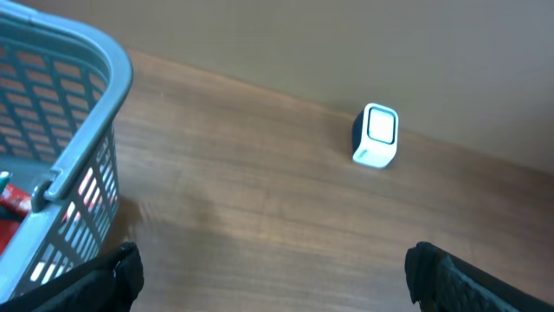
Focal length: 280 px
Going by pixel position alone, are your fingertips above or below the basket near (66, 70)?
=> below
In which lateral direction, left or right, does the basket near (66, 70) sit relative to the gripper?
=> left
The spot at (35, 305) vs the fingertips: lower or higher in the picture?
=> lower
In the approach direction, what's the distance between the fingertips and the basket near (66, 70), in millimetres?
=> 233
